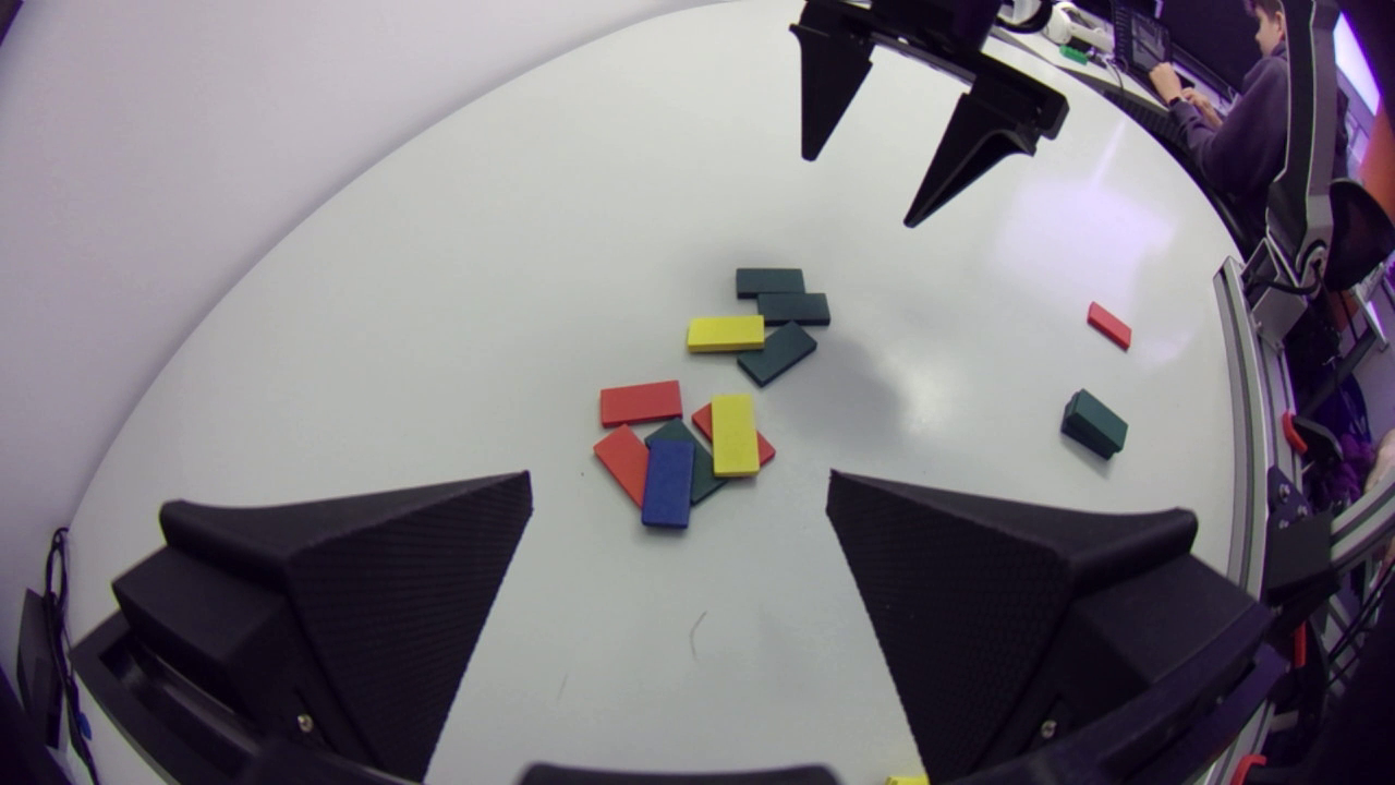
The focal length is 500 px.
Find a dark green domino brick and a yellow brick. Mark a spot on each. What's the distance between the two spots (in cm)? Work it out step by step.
Dark green domino brick: pixel (791, 345), depth ≈ 26.9 cm
Yellow brick: pixel (719, 334), depth ≈ 27.4 cm
Difference in the image plane ≈ 4.0 cm
Depth difference = 27.4 - 26.9 = 0.5 cm
Straight-line distance = sqrt(difference in the image plane^2 + depth difference^2) = sqrt(4.0^2 + 0.5^2) = 4.0 cm
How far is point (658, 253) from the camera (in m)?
0.328
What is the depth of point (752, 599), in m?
0.198
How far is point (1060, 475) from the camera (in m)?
0.210
